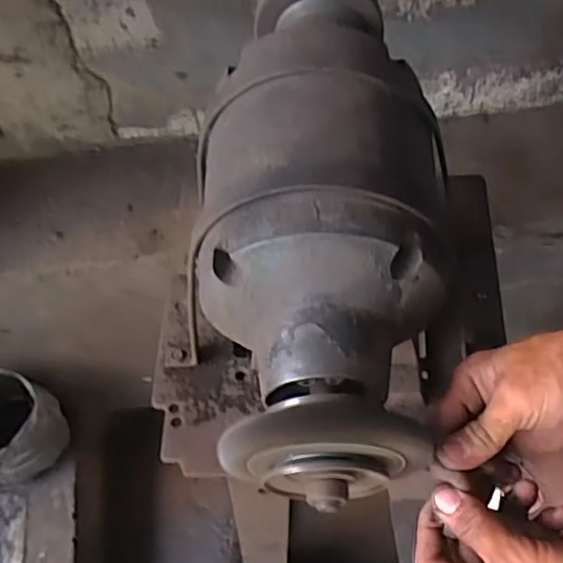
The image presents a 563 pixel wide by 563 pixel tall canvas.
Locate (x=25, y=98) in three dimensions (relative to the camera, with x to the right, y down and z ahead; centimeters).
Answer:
(-32.9, -23.6, 93.9)

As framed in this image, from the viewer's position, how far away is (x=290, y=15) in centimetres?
54.7

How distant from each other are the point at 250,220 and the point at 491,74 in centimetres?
72.0

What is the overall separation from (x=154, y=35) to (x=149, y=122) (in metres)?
0.14

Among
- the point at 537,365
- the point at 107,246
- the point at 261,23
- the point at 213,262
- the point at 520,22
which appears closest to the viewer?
the point at 537,365

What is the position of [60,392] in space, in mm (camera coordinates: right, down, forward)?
(-412, 213, 1294)

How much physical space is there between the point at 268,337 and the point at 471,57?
0.71 metres

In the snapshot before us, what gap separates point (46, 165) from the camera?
1048mm

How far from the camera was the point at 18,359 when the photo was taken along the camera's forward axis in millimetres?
1208

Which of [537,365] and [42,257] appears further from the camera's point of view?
[42,257]

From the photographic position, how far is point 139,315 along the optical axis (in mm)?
1072

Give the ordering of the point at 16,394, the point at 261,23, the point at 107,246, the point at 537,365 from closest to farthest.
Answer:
1. the point at 537,365
2. the point at 261,23
3. the point at 107,246
4. the point at 16,394

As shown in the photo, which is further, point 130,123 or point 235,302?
point 130,123

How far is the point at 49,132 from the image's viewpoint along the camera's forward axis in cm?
99.9

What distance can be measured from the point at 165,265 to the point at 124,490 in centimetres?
55.7

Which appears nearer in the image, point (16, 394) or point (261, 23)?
point (261, 23)

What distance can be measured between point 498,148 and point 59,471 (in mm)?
933

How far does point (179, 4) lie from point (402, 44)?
0.956 feet

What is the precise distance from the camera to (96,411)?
1.33 meters

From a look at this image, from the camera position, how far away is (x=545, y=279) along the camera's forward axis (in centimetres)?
111.5

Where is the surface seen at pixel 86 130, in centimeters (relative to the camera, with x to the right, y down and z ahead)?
(-27.1, -21.0, 100.0)

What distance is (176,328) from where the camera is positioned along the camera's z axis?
61.0cm

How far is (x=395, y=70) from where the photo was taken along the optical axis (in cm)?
44.7
